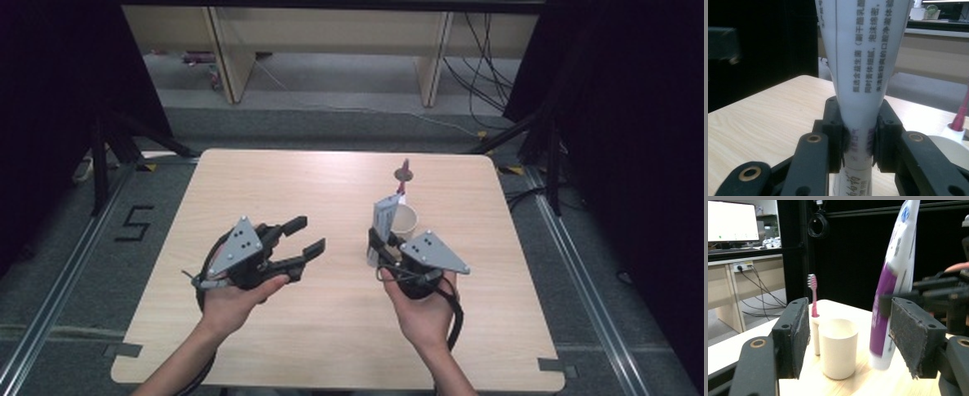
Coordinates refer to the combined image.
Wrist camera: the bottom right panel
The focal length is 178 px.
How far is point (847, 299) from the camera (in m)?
1.34
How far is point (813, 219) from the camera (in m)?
1.25
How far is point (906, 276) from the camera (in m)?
0.17
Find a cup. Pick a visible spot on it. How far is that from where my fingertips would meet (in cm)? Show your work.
Where the fingertips would meet: pixel (850, 309), depth ≈ 11.4 cm
Cup: pixel (838, 347), depth ≈ 30.2 cm
Ahead = object depth - fingertip depth = 30.2 - 11.4 = 18.8 cm
Right of the fingertips ≈ -0.5 cm
Down from the fingertips ≈ 7.6 cm
Straight-line distance = √(ahead² + right² + down²) = √(18.8² + (-0.5)² + 7.6²) = 20.3 cm
